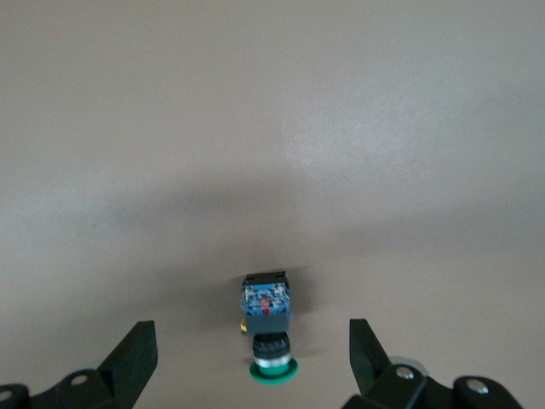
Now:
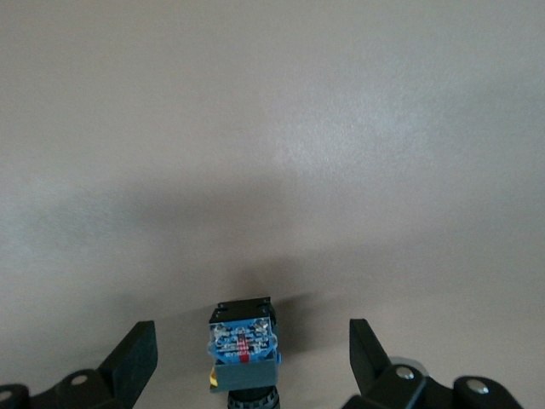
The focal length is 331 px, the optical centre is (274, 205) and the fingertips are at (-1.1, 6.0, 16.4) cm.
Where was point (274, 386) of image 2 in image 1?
[286, 332]
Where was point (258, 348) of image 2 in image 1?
[276, 304]
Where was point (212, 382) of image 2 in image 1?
[242, 328]
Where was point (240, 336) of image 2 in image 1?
[263, 295]
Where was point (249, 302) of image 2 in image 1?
[269, 274]
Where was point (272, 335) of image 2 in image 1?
[286, 296]
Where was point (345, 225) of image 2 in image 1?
[349, 212]
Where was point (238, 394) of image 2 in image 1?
[260, 336]
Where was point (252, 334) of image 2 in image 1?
[271, 295]
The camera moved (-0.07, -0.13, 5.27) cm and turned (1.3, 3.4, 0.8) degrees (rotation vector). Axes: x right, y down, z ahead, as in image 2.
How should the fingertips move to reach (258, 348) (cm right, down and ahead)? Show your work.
In image 1: (276, 304)
Lens distortion: small
Corrected for the turn = (276, 304) rotated by (-1.3, -3.4, -0.8) degrees = (258, 312)
Parallax in y = 312 - 348 = -36 px
Pixels from centre = 312 - 205 = 107 px
Depth = (focal length × move down - pixels from centre × move ahead) / parallax = (331 × (-0.13) - 107 × 5.27) / (-36) = (-43.03 - 563.89) / (-36) = -606.92 / (-36) = 16.9 cm
Right of the camera = (x - centre x) × depth / focal length = (258 - 274) × 16.9 / 331 = -0.8 cm
Down from the camera = (y - centre y) × depth / focal length = (348 - 205) × 16.9 / 331 = 7.3 cm
From the fingertips = (right, down, depth) - fingertips = (-0.8, 7.3, 16.9) - (-1.1, 6.0, 16.4) = (0.3, 1.3, 0.5) cm
Between the fingers? maybe
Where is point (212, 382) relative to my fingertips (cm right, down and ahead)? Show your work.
In image 1: (242, 328)
Lens distortion: small
Corrected for the turn = (242, 328) rotated by (-1.3, -3.4, -0.8) degrees = (223, 338)
Parallax in y = 338 - 382 = -44 px
Pixels from centre = 338 - 205 = 133 px
Depth = (focal length × move down - pixels from centre × move ahead) / parallax = (331 × (-0.13) - 133 × 5.27) / (-44) = (-43.03 - 700.91) / (-44) = -743.94 / (-44) = 16.9 cm
Right of the camera = (x - centre x) × depth / focal length = (212 - 274) × 16.9 / 331 = -3.2 cm
Down from the camera = (y - centre y) × depth / focal length = (382 - 205) × 16.9 / 331 = 9.0 cm
From the fingertips = (right, down, depth) - fingertips = (-3.2, 9.0, 16.9) - (-1.1, 6.0, 16.4) = (-2.1, 3.0, 0.5) cm
Between the fingers? no
